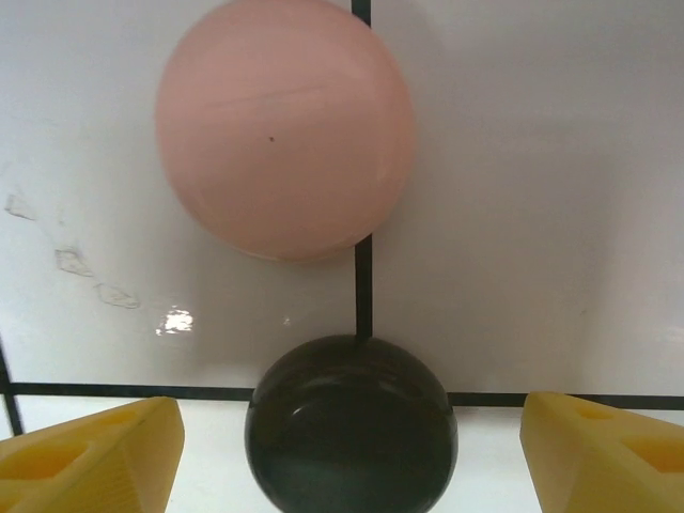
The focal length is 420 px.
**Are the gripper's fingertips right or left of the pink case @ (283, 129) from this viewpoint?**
Right.

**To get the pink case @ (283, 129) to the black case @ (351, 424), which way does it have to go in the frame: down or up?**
Down.

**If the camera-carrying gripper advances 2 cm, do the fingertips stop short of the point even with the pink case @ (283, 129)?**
No.

